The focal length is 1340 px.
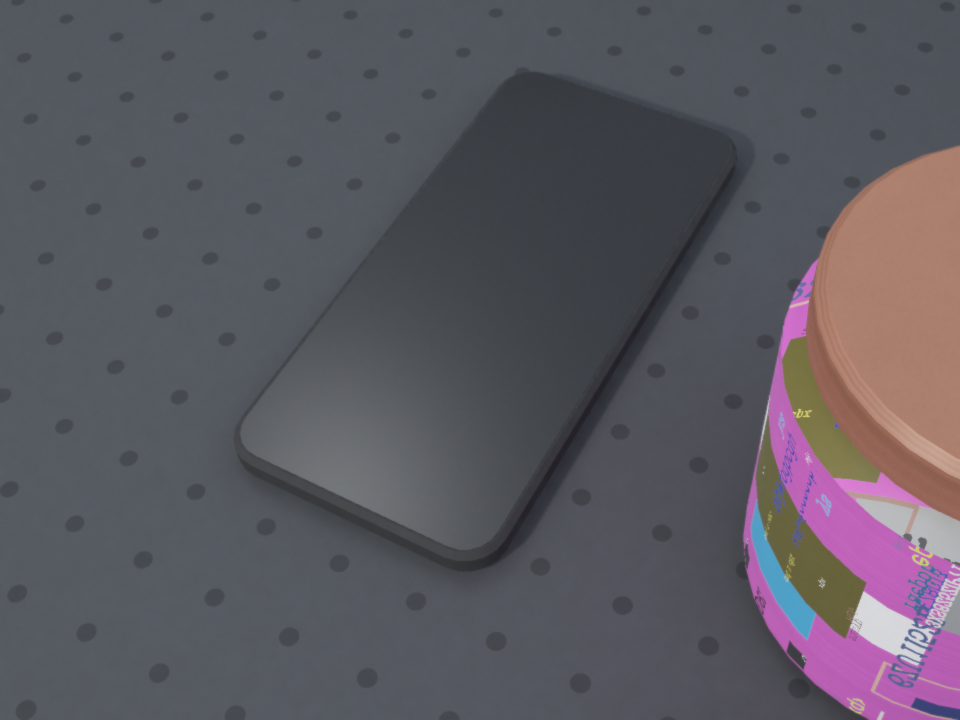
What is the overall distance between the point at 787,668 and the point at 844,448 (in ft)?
0.26

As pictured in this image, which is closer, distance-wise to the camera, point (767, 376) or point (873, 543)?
point (873, 543)

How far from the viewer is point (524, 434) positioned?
1.065 feet

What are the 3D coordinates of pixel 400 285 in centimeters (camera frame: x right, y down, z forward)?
(-2.1, -2.0, 35.5)

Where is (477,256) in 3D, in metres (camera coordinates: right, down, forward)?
(-0.001, -0.028, 0.359)

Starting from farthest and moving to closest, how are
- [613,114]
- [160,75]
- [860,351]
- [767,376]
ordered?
1. [160,75]
2. [613,114]
3. [767,376]
4. [860,351]

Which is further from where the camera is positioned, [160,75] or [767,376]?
[160,75]

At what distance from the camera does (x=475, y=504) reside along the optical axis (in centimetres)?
31.4

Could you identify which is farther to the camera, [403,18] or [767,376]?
[403,18]

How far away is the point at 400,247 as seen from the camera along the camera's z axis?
1.191 ft

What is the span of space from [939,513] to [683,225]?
15.3 cm

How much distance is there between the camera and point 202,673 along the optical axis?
0.988 ft

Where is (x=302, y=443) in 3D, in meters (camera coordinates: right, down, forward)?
(-0.043, 0.020, 0.327)

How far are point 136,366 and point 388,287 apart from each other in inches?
2.74

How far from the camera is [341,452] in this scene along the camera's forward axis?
325 millimetres

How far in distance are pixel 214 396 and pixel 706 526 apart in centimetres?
12.9

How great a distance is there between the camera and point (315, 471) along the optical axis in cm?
32.2

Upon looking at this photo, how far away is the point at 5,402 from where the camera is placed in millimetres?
350

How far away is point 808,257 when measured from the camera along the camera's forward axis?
0.36 meters

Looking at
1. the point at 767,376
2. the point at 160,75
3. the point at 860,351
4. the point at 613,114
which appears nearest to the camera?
the point at 860,351

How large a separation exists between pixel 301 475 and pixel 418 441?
0.096ft

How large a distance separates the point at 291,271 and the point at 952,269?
19.2cm

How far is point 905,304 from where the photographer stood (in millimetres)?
231
